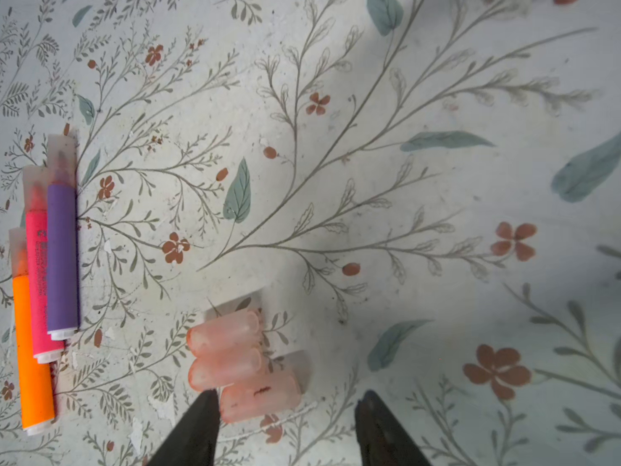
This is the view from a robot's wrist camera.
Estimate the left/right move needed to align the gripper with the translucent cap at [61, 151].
15.8 centimeters left, approximately.
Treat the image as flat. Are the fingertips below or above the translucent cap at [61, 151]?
In the image, the fingertips are below the translucent cap at [61, 151].
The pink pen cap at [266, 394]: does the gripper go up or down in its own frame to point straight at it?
Move the gripper down.
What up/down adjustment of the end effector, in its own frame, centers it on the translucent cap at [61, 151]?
The gripper should go 5.4 centimeters up.
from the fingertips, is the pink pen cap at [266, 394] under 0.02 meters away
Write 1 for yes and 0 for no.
0
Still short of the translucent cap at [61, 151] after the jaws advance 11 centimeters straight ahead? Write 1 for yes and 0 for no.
1
